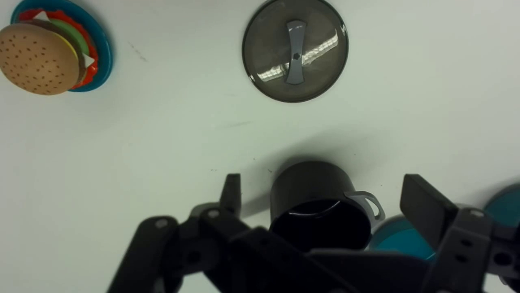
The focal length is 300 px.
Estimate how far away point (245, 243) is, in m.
0.09
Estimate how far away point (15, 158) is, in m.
0.39
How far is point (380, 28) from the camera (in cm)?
30.7
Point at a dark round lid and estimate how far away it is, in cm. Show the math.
Location: (295, 50)
Endpoints: (243, 51), (347, 51)
Span in pixels = 347 − 243 = 104 px
Physical span ≈ 11.1 cm
Depth = focal length × physical span ÷ span in pixels = 300 × 11.1 ÷ 104 = 32.0 cm
